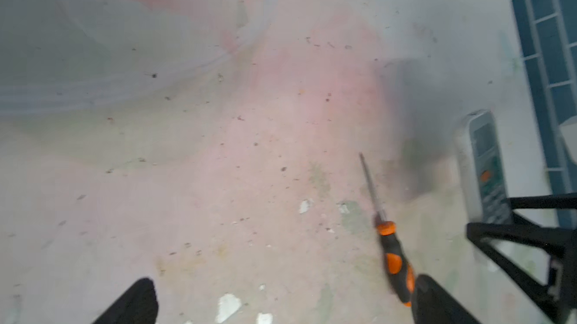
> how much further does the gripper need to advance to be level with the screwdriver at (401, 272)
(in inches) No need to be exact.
6 in.
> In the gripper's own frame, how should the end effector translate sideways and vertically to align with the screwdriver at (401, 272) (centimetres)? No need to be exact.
Go 13 cm to the right and 18 cm down.
